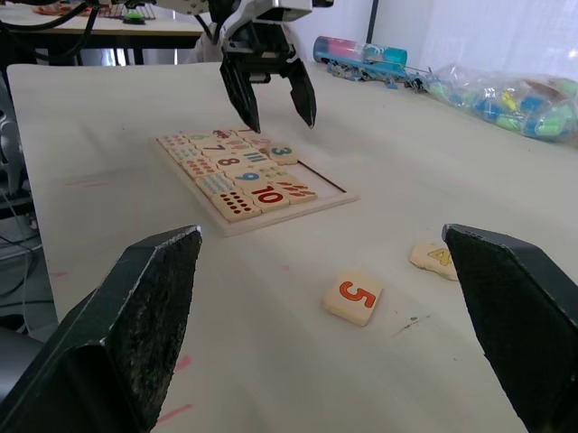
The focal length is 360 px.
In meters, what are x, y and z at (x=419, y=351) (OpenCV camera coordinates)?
(0.070, 0.073, 0.178)

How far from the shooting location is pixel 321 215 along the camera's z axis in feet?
0.93

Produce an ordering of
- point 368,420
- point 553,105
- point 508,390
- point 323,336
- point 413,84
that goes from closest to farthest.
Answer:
point 508,390
point 368,420
point 323,336
point 553,105
point 413,84

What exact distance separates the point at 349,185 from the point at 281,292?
161 millimetres

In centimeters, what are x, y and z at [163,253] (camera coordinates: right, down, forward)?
(-2.7, 1.0, 7.6)

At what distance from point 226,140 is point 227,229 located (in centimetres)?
17.1

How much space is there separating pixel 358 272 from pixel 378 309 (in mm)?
30

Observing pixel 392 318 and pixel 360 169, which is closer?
pixel 392 318

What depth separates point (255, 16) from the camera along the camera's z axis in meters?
0.34

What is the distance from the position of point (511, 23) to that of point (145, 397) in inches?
43.23

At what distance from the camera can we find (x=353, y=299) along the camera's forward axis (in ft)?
0.67

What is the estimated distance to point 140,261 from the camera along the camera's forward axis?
71 millimetres

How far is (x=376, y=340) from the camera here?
0.18 meters

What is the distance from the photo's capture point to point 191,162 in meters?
0.34

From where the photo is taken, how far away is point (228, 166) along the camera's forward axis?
337 mm

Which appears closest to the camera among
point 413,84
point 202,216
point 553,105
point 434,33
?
point 202,216

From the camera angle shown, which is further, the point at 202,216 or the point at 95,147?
the point at 95,147

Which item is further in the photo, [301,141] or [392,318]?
[301,141]

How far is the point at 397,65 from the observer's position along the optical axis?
893 millimetres

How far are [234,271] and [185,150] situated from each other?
0.628 feet

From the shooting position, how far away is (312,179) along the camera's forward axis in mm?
336

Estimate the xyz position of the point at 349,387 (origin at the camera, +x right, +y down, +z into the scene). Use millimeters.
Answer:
(29, 81, 157)

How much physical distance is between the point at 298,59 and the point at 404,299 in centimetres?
29.0
